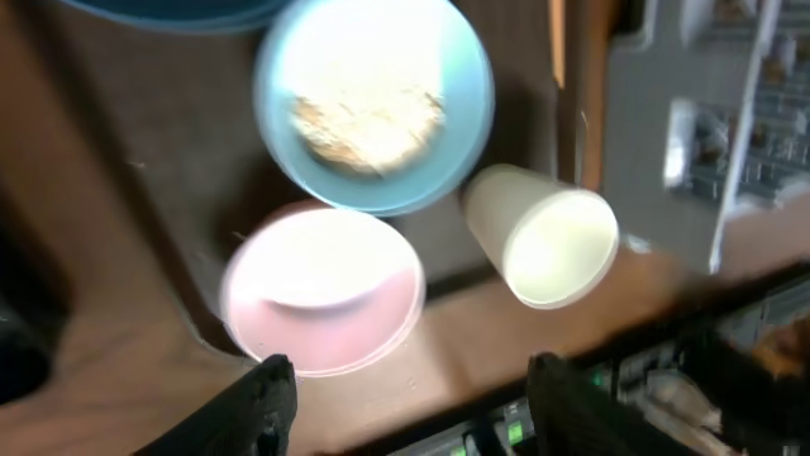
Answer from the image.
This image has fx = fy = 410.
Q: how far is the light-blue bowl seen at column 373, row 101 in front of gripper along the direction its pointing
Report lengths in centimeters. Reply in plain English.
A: 17.9 cm forward.
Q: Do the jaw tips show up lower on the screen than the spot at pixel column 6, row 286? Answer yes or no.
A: Yes.
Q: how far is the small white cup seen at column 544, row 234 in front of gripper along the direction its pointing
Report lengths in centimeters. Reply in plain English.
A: 17.3 cm forward.
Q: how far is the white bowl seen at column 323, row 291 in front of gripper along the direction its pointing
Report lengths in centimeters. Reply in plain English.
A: 17.6 cm forward.
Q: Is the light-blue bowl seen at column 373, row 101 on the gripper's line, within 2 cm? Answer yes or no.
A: No.
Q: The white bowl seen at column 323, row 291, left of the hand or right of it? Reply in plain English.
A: Left, that's it.
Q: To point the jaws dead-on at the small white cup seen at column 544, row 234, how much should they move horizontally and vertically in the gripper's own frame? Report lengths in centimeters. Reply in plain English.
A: It's 9.1 cm to the right and 5.1 cm down.
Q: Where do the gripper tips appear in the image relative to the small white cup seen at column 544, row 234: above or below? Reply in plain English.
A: The gripper tips appear below the small white cup seen at column 544, row 234 in the image.
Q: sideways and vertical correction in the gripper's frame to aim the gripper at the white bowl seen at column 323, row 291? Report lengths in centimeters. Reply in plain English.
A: The alignment correction needed for the white bowl seen at column 323, row 291 in the gripper's own frame is 6.1 cm to the left and 10.0 cm down.
